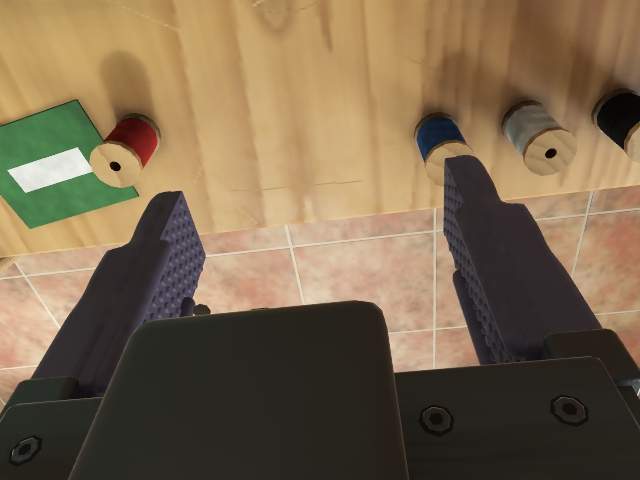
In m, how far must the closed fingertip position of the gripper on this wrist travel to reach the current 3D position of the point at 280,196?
0.209

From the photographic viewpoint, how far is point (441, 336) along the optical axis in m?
1.575

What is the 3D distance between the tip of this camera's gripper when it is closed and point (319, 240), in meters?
1.181

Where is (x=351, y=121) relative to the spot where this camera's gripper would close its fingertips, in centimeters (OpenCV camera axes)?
(2.3, -7.2, 16.9)

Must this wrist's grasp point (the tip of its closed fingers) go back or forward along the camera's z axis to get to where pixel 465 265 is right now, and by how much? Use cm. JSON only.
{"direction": "back", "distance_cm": 2.7}

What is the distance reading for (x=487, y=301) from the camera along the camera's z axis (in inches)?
3.95

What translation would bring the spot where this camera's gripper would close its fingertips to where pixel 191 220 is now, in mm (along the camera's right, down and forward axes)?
(-42, 3, 1)

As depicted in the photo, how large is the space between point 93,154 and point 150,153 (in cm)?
3.8

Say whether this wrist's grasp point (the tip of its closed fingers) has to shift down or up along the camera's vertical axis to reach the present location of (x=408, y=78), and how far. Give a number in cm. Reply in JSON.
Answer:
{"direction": "up", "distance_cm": 9.5}

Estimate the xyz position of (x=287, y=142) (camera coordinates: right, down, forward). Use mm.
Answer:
(-23, -69, 337)

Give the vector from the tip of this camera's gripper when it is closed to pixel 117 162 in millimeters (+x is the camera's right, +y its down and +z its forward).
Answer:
(-124, -38, 136)

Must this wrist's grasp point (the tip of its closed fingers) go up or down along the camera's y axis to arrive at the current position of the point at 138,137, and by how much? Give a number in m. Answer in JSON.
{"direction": "up", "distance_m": 0.056}

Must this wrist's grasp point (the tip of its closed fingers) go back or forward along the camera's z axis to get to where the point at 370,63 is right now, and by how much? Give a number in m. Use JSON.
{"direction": "forward", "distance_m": 0.146}

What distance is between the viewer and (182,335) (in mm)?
55

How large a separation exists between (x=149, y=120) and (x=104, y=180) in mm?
54

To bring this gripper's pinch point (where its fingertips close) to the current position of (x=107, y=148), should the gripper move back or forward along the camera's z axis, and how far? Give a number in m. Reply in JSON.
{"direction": "forward", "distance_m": 0.130}

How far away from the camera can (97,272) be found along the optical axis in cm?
12.2

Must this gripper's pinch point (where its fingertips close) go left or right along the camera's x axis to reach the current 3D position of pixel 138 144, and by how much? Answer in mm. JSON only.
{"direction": "left", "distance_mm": 114}

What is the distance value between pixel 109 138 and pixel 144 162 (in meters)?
0.025

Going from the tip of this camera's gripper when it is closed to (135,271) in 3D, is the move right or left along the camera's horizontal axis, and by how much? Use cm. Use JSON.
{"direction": "left", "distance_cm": 4.6}
